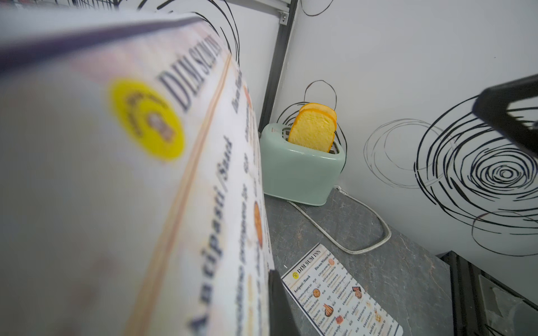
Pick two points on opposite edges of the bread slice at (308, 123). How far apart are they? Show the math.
Physical size ≈ 9.9 cm
Edge pixels: (294, 120), (334, 131)
Apparent size = sqrt((334 - 294)^2 + (131 - 120)^2) = 41 px
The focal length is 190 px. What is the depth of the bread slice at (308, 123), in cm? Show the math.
Distance = focal length * physical size / apparent size = 190 * 9.9 / 41 = 45.9 cm
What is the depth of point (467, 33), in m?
0.39
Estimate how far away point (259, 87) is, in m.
0.69
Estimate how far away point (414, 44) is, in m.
0.45
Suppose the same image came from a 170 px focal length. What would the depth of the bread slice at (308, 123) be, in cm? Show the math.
Distance = focal length * physical size / apparent size = 170 * 9.9 / 41 = 41.0 cm
